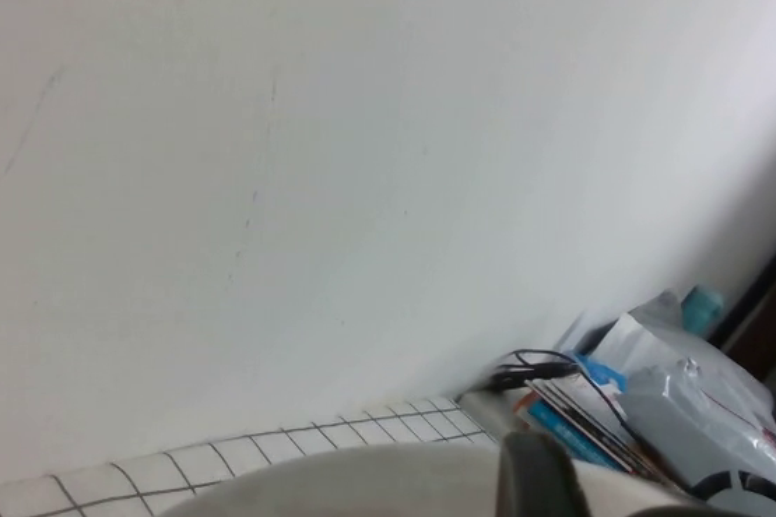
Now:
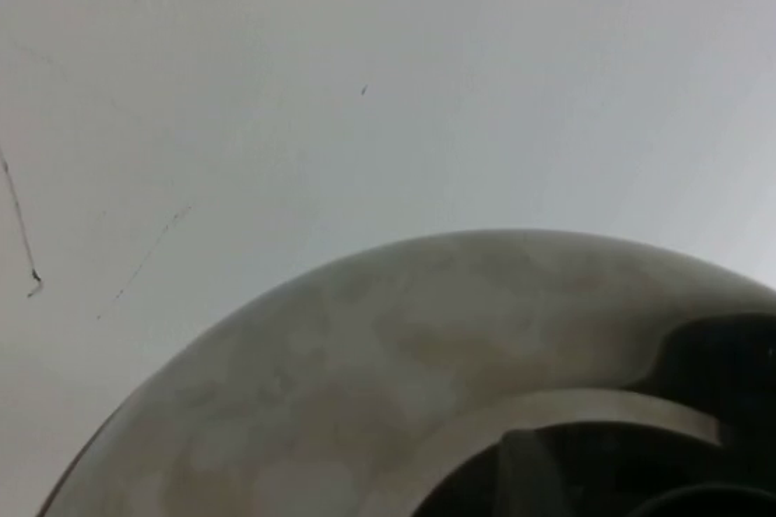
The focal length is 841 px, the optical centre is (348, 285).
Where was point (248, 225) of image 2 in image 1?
[135, 76]
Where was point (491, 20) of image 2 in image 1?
out of view
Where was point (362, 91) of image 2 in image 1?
out of view
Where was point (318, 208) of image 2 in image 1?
[210, 49]
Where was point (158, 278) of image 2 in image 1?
[50, 142]
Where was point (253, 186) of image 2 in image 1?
[131, 35]
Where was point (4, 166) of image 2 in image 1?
out of view
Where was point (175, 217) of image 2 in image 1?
[51, 78]
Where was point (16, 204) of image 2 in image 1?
out of view
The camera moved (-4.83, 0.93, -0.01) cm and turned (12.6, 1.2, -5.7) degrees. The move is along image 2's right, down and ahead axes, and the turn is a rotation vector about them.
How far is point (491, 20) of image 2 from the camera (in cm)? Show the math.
Match in image 1: out of view, so can't triangulate
Depth by eye ≈ 38.3 cm
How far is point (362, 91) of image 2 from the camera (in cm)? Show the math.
Match in image 1: out of view, so can't triangulate
Depth by eye ≈ 36.2 cm
